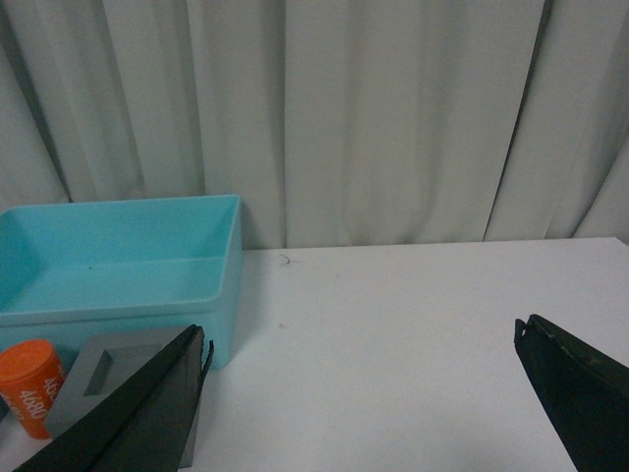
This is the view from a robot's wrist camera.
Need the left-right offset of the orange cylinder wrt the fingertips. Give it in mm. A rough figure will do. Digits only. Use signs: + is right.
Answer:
-242
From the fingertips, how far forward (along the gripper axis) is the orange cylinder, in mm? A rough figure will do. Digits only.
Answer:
147
